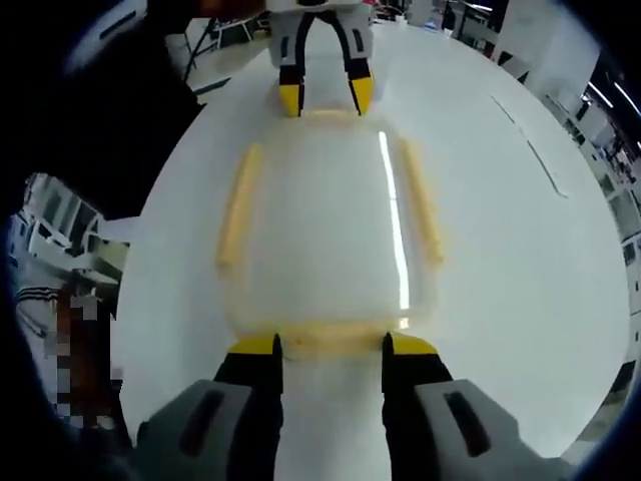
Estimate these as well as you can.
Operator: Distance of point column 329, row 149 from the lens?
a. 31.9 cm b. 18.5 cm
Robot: b.
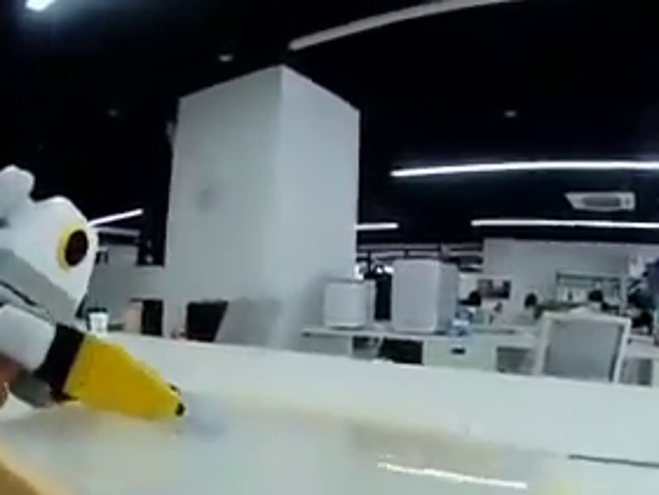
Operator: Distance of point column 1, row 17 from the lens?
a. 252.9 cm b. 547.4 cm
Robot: a.
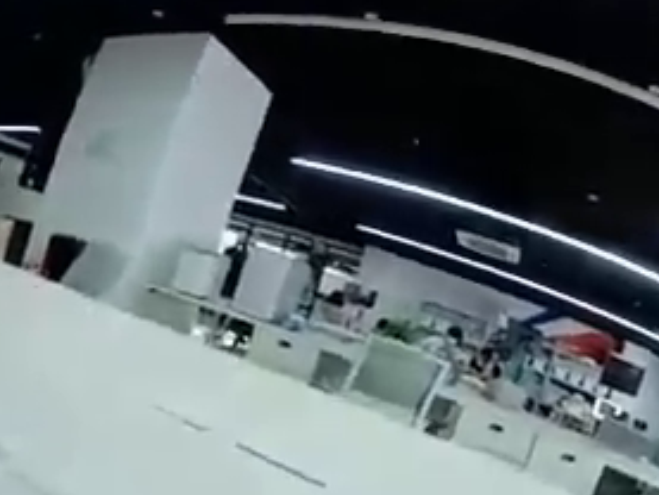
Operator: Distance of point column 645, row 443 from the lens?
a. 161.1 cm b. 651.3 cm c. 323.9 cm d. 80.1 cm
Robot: c.
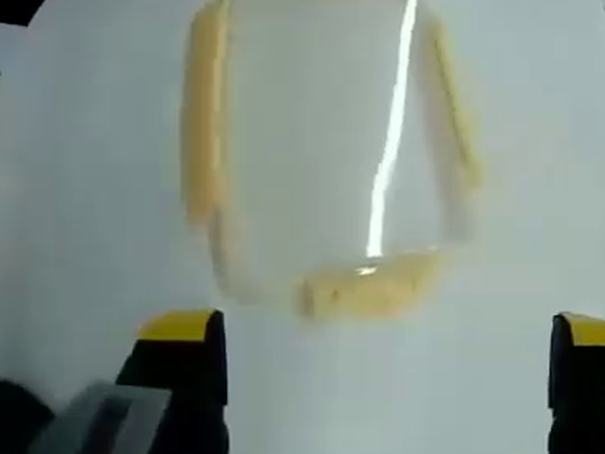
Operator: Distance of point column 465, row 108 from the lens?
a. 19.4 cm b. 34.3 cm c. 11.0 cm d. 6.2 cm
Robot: a.
